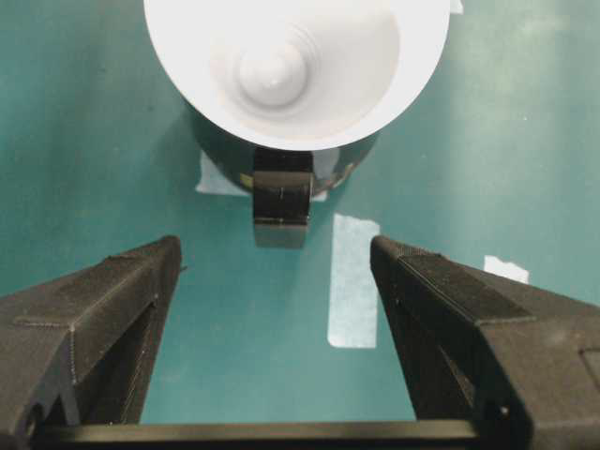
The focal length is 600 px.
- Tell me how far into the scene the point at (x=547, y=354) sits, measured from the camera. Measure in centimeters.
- Looks like 7.8 centimetres.
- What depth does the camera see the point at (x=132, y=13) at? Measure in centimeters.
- It's about 24.9 centimetres away.
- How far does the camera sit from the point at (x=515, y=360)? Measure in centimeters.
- The point at (x=515, y=360) sits about 7.7 centimetres away.
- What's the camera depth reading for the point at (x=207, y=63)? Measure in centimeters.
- 19.6 centimetres.
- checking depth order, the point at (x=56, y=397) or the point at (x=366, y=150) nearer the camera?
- Looks like the point at (x=56, y=397).
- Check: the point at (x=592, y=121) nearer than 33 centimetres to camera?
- Yes.
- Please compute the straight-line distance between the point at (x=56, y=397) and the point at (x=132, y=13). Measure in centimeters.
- Close to 20.5 centimetres.
